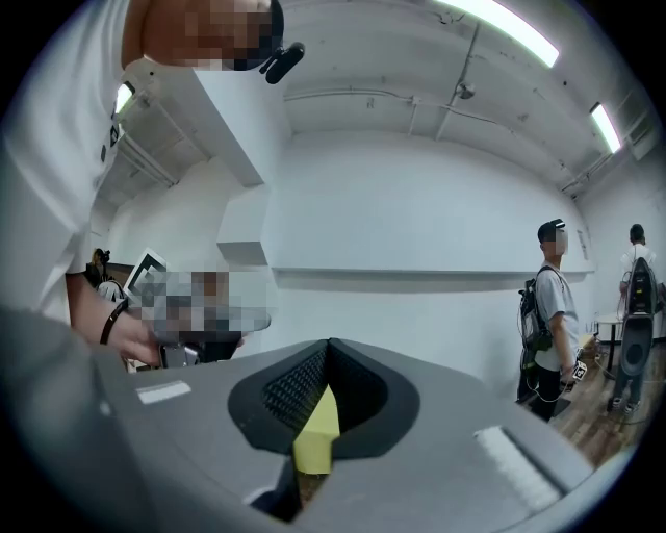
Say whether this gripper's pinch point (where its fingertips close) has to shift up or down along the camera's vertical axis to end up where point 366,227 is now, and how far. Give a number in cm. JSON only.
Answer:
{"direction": "up", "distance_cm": 31.8}

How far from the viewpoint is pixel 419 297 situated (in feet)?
3.657

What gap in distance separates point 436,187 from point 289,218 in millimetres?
1310

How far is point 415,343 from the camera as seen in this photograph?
103.2 centimetres

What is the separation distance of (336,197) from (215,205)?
1.321m

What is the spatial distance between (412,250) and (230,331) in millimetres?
1143

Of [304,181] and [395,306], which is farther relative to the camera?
[304,181]

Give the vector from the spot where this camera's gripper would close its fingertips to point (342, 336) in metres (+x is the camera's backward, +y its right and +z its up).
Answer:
(-1.001, 0.081, -0.496)

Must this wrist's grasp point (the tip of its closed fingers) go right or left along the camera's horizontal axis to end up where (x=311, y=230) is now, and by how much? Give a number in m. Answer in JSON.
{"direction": "left", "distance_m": 0.154}

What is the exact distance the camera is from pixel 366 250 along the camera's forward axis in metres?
1.087

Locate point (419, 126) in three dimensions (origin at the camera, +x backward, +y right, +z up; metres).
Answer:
(-1.305, 0.982, 1.544)

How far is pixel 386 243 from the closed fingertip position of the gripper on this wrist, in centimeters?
107.5

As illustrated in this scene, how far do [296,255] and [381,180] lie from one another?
3.147 feet

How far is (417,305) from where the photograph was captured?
3.611ft

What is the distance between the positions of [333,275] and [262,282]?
21.09 inches

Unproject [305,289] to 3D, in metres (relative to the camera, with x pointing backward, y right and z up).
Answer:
(-1.224, -0.217, -0.212)

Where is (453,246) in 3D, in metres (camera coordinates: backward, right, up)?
(-1.030, 0.920, 0.130)

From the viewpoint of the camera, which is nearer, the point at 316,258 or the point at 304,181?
the point at 316,258

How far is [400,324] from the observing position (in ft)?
3.553

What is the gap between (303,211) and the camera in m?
1.223

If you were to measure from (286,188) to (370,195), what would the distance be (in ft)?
2.432

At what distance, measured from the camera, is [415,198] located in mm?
1165

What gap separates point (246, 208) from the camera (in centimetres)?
108.5

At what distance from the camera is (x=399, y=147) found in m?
1.345

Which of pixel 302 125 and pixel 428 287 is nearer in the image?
pixel 428 287
